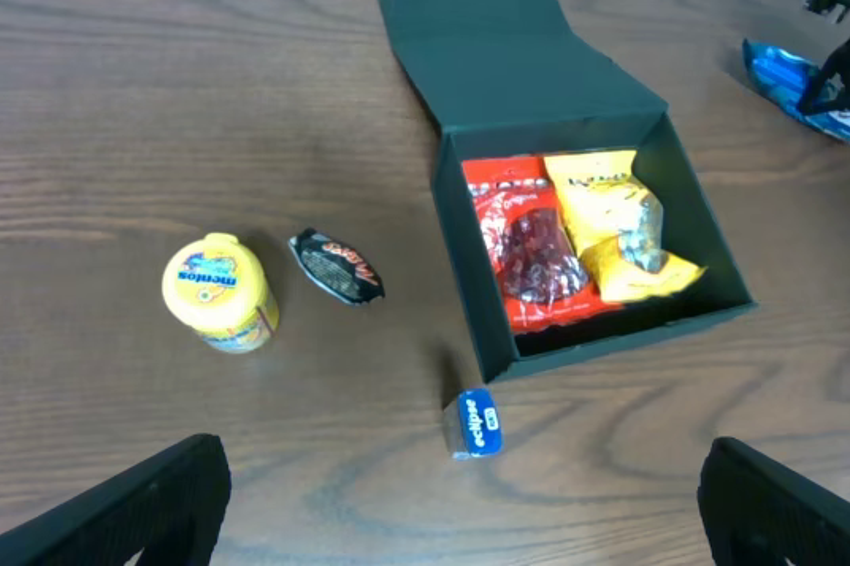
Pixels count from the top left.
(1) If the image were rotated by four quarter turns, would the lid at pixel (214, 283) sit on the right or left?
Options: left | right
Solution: left
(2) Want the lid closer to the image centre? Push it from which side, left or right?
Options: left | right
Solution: left
